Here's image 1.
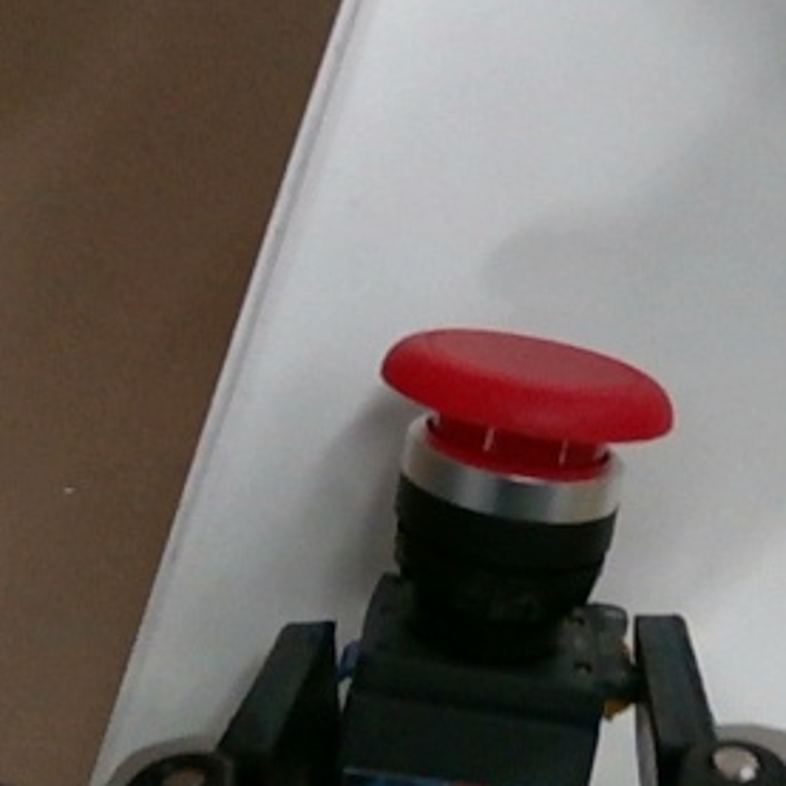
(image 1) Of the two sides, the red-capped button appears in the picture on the right.
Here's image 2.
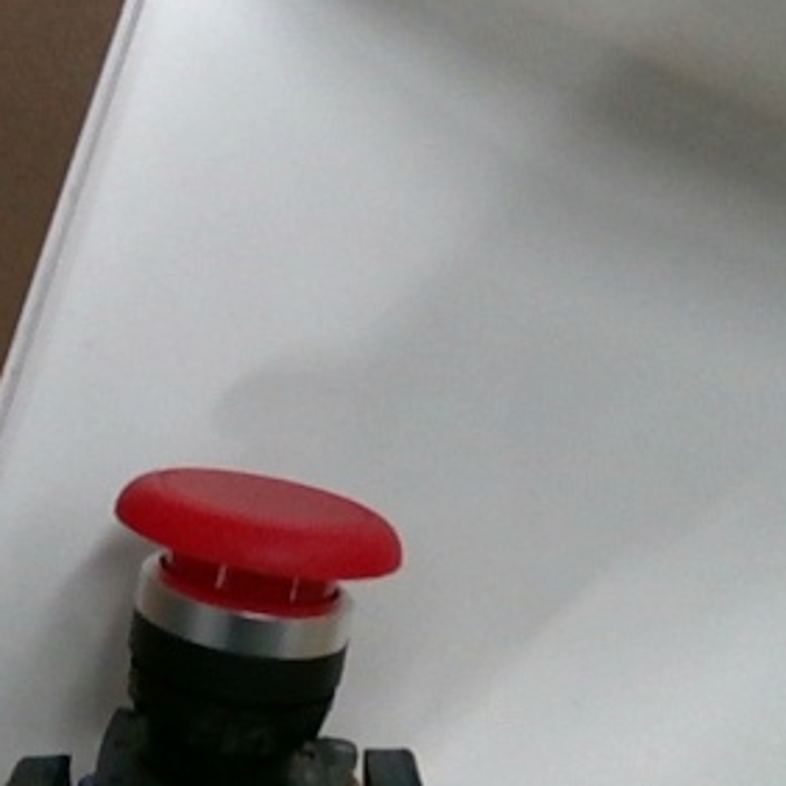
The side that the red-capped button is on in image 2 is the left.
